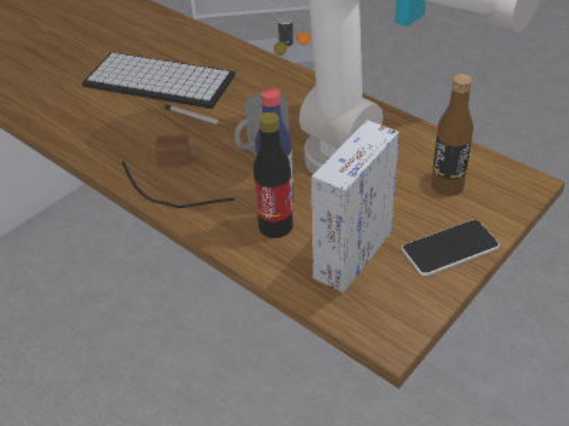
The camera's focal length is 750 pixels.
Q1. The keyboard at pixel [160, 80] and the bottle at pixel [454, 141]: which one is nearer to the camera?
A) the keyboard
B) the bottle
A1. B

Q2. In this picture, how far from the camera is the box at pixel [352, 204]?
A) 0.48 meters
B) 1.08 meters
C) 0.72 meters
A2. B

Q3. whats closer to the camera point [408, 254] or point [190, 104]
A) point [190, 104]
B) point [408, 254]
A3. B

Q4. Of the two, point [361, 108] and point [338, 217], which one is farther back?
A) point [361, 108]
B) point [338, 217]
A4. A

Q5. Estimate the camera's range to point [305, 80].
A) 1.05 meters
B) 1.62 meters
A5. B

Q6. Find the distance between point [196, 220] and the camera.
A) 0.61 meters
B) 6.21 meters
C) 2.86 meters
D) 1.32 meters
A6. D

